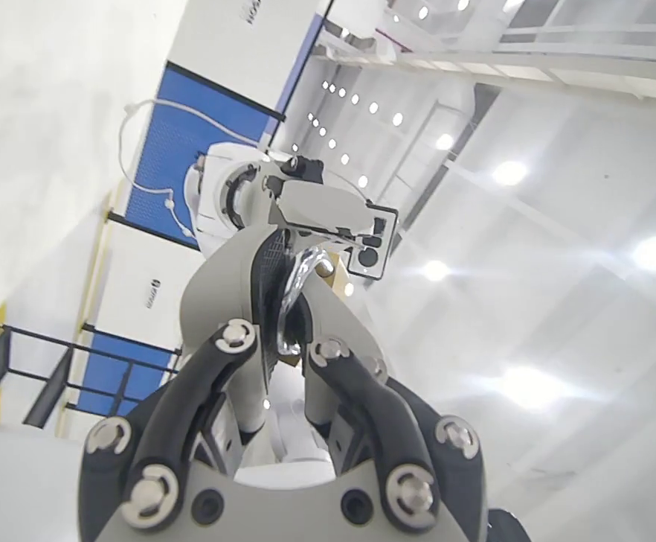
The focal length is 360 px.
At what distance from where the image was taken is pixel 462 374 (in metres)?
6.715

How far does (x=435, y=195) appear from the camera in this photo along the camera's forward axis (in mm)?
7796

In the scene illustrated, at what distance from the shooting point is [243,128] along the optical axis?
2.854m

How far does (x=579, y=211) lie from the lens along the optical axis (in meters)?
5.750

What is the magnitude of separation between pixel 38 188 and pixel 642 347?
6.406 metres

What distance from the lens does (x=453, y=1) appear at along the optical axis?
8.072 meters

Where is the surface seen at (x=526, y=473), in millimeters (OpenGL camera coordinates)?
(3027, -3074, -5624)

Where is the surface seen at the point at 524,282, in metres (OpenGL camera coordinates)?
(3.264, -0.189, -6.204)

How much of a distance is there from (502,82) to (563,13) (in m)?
1.420

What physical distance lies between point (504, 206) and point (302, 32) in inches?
212.98

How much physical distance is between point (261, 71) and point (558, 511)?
6709 millimetres

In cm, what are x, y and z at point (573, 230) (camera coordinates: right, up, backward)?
(381.7, 63.1, -578.5)

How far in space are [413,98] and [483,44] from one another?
1918mm

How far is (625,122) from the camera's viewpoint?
5.447 metres

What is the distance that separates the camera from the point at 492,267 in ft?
21.962

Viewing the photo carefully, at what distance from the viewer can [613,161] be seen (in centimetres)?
549.6

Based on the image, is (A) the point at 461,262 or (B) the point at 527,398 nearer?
(B) the point at 527,398

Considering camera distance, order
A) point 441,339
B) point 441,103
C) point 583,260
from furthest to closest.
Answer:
1. point 441,103
2. point 441,339
3. point 583,260

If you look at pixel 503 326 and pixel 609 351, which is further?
pixel 503 326

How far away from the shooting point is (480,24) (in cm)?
713.6

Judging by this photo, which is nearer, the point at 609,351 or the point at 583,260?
the point at 609,351

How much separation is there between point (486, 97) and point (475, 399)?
19.503ft

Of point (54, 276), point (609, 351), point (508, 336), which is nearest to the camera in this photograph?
point (54, 276)
